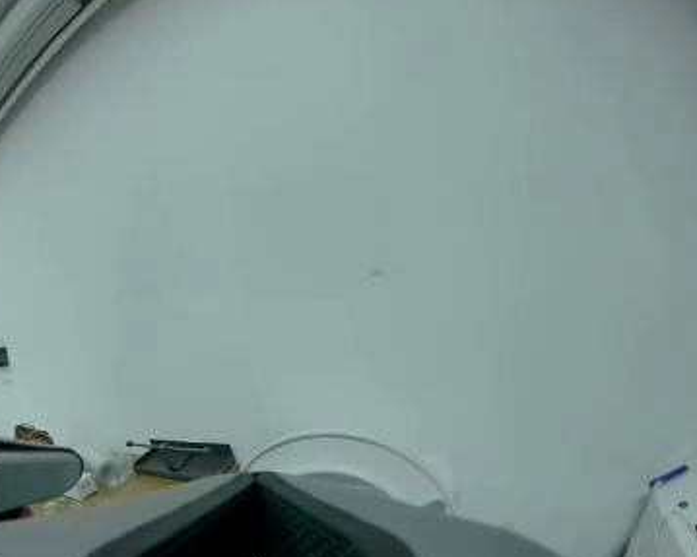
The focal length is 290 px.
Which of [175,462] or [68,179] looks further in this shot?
[68,179]

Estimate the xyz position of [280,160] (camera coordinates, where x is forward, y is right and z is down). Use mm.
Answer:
(643, -141, -272)

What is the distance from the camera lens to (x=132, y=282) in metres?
0.66

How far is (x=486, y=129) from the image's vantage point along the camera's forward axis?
599 millimetres

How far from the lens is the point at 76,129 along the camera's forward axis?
75.4 centimetres

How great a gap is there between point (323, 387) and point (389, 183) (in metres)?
0.44

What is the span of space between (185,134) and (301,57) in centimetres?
36.1

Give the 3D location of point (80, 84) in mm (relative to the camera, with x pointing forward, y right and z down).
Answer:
(778, -991, -866)

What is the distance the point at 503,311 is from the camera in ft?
1.84

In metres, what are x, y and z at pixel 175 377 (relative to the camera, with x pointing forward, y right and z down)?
(0.625, -0.431, 0.250)

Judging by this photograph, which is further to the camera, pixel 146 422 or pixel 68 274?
pixel 68 274

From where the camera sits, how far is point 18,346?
722 mm

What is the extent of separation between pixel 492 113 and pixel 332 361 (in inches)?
24.25

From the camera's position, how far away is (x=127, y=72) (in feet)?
2.44

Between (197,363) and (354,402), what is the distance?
0.39 metres

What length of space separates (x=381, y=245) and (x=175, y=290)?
19.67 inches

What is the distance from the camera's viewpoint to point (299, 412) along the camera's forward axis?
0.58 m

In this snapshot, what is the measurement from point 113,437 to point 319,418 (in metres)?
0.70

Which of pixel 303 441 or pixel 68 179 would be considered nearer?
pixel 303 441

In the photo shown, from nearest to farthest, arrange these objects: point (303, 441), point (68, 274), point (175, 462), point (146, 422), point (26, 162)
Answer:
point (303, 441)
point (175, 462)
point (146, 422)
point (68, 274)
point (26, 162)

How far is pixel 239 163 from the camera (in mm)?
653

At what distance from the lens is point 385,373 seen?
575mm

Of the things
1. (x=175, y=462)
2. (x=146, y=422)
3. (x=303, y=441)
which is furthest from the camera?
(x=146, y=422)
